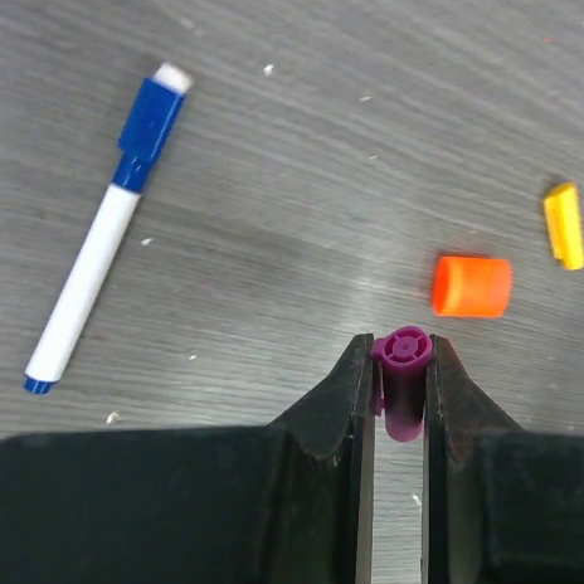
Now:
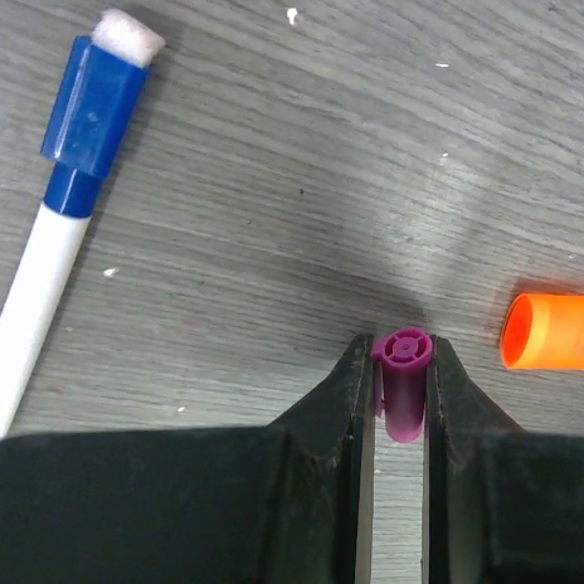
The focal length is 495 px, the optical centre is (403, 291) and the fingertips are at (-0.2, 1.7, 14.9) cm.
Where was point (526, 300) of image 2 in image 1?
[446, 263]
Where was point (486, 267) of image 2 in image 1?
[413, 239]
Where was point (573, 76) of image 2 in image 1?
[449, 104]
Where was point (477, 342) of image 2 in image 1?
[414, 301]
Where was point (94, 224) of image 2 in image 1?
[139, 204]
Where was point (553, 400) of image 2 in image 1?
[482, 355]
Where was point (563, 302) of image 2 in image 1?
[472, 264]
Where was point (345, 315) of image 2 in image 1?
[314, 277]
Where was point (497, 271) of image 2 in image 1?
[421, 242]
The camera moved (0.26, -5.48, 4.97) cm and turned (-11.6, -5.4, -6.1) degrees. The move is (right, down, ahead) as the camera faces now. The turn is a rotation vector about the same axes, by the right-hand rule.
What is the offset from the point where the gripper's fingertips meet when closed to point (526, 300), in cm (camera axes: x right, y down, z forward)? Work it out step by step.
In image 1: (446, 263)
Lens distortion: small
Without the rotation = (446, 263) rotated by (11.6, 5.4, 6.1) degrees = (504, 167)
Parallax in y = 167 - 300 = -133 px
Pixels from centre = 167 - 291 = -124 px
Depth = (focal length * move down - pixels from centre * move ahead) / parallax = (495 * (-5.48) - (-124) * 4.97) / (-133) = (-2712.6 - (-616.28)) / (-133) = -2096.32 / (-133) = 15.8 cm
Right of the camera = (x - centre x) * depth / focal length = (526 - 403) * 15.8 / 495 = 3.9 cm
Down from the camera = (y - centre y) * depth / focal length = (300 - 291) * 15.8 / 495 = 0.3 cm
From the fingertips = (right, down, depth) - fingertips = (3.9, 0.3, 15.8) - (-0.2, 1.7, 14.9) = (4.1, -1.4, 0.9) cm
Is that point where the fingertips would close? no
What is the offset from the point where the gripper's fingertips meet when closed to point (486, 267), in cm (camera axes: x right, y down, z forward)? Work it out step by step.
In image 1: (413, 239)
Lens distortion: small
Without the rotation = (413, 239) rotated by (11.6, 5.4, 6.1) degrees = (473, 137)
Parallax in y = 137 - 267 = -130 px
Pixels from centre = 137 - 291 = -154 px
Depth = (focal length * move down - pixels from centre * move ahead) / parallax = (495 * (-5.48) - (-154) * 4.97) / (-130) = (-2712.6 - (-765.38)) / (-130) = -1947.22 / (-130) = 15.0 cm
Right of the camera = (x - centre x) * depth / focal length = (486 - 403) * 15.0 / 495 = 2.5 cm
Down from the camera = (y - centre y) * depth / focal length = (267 - 291) * 15.0 / 495 = -0.7 cm
From the fingertips = (right, down, depth) - fingertips = (2.5, -0.7, 15.0) - (-0.2, 1.7, 14.9) = (2.7, -2.4, 0.1) cm
Is that point where the fingertips would close? no
